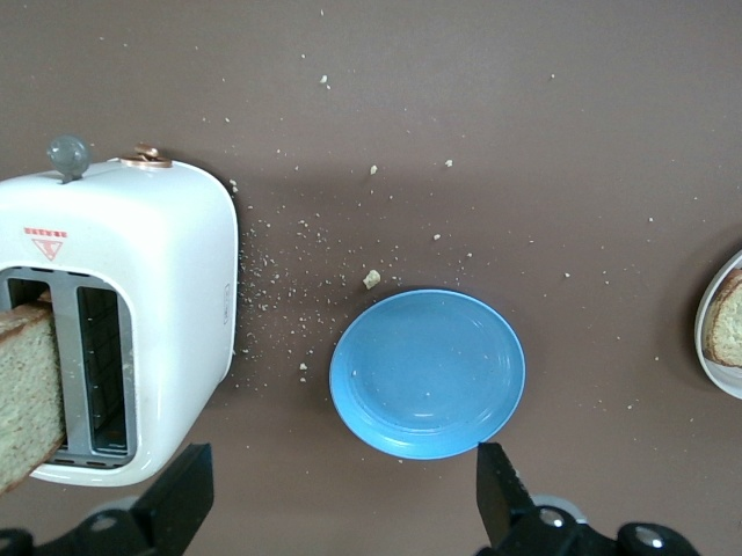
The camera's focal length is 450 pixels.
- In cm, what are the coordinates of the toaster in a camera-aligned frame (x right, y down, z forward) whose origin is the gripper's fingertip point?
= (-13.6, -8.6, 10.4)
